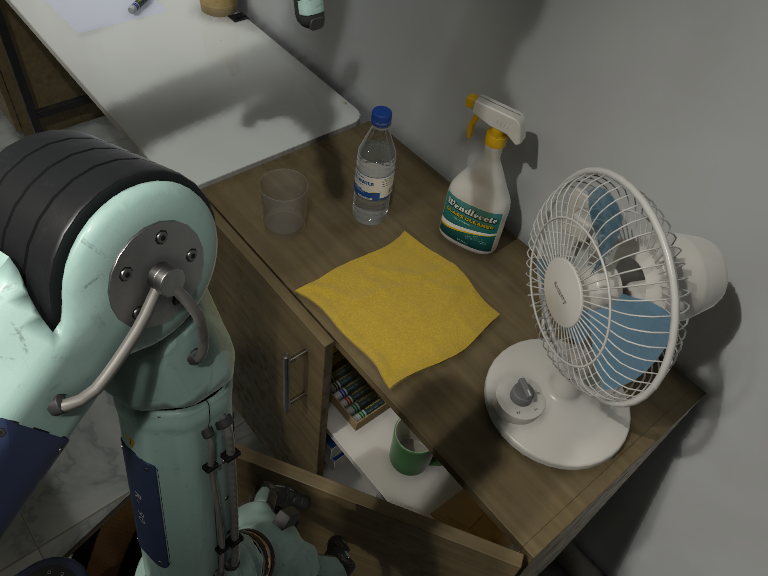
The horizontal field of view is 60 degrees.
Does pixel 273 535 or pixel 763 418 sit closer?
pixel 273 535

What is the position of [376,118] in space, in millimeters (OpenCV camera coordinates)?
(-11, -257, 998)

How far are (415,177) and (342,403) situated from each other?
45.0 cm

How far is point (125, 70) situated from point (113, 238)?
120.7 centimetres

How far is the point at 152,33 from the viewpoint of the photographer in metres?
1.46

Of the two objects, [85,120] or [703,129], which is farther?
[85,120]

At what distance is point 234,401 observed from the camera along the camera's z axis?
158.2cm

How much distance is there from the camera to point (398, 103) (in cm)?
126.4

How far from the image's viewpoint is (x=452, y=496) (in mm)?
1174

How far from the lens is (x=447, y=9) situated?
41.71 inches

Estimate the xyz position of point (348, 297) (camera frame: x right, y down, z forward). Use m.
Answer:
(-0.056, 0.015, 1.034)

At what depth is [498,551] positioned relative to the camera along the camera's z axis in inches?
31.83

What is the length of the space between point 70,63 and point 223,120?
0.36 metres

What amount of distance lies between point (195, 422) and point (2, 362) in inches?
5.83

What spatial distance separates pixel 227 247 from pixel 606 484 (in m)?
0.70

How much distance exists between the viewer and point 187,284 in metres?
0.35

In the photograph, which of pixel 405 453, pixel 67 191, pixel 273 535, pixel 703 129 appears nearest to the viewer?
pixel 67 191

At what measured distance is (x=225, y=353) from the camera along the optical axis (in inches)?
16.64

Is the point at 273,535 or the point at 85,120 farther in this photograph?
the point at 85,120

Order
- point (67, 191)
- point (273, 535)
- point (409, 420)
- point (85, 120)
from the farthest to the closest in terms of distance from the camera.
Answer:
point (85, 120) > point (409, 420) > point (273, 535) > point (67, 191)

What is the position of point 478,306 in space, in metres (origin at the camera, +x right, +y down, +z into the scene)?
(0.151, 0.029, 1.051)

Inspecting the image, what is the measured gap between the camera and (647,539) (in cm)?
126.0

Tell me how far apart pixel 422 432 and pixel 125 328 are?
62.8cm
